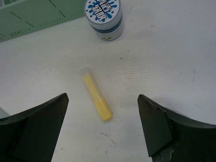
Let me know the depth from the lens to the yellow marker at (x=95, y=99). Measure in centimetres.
26.5 centimetres
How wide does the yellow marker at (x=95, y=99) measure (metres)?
0.023 metres
